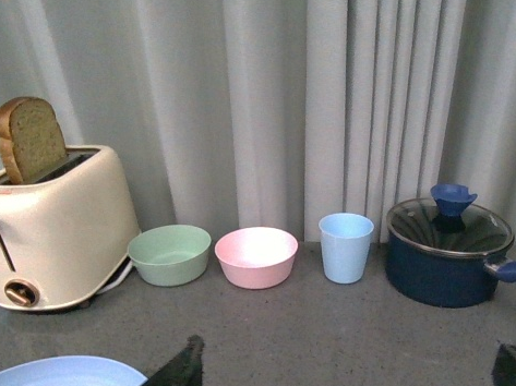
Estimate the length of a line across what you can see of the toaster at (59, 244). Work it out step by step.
Real size ~ 15.6 cm
Endpoints: (37, 181), (80, 303)
Apparent size = sqrt((80 - 37)**2 + (303 - 181)**2) = 129 px
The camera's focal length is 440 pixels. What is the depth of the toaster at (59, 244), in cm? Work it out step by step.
Depth = focal length * real size / apparent size = 440 * 15.6 / 129 = 53.2 cm
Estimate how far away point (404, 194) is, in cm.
68.6
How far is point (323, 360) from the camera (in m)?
0.484
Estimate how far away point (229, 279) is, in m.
0.610
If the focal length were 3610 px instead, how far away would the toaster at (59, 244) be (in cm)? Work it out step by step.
Depth = focal length * real size / apparent size = 3610 * 15.6 / 129 = 436.6 cm
